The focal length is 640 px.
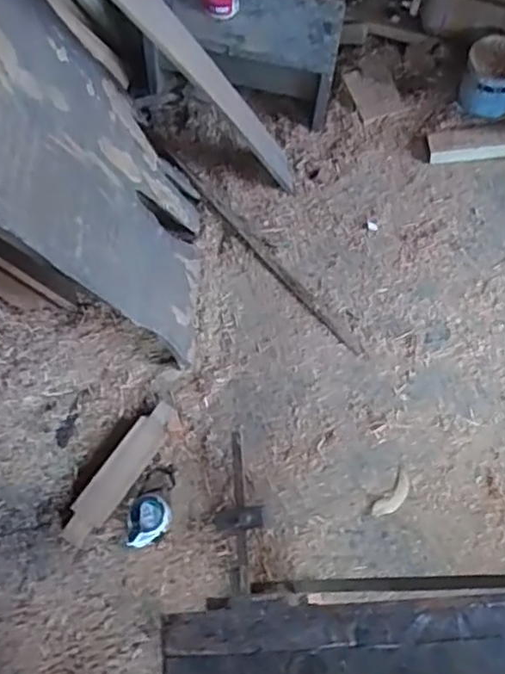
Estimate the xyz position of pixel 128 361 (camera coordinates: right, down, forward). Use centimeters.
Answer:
(-21.8, 4.6, 114.3)

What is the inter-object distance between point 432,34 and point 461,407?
2.649 feet

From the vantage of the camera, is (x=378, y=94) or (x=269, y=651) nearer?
(x=269, y=651)

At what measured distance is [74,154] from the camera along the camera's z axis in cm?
90.9

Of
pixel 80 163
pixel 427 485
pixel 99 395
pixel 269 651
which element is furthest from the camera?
pixel 99 395

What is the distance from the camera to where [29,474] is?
3.442ft

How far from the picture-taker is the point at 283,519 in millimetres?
1010

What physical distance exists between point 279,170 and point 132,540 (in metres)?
0.720

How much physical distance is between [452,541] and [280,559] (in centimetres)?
27.1

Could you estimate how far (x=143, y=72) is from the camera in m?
1.352

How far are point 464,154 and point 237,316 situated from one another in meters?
0.567

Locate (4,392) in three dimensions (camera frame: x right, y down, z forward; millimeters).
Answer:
(-418, 95, 1102)

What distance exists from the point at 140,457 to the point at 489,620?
0.668 m

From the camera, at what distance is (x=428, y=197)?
4.125ft

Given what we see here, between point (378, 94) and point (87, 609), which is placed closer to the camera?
point (87, 609)

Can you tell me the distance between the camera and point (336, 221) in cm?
124.2

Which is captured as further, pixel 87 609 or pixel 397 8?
pixel 397 8

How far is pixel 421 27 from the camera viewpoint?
1.388m

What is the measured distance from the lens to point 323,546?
0.988 metres

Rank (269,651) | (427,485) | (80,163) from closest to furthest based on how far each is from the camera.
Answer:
(269,651)
(80,163)
(427,485)

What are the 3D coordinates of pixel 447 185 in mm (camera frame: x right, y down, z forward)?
(391, -301, 1265)

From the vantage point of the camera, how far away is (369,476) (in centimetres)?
103.2

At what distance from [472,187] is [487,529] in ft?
2.178
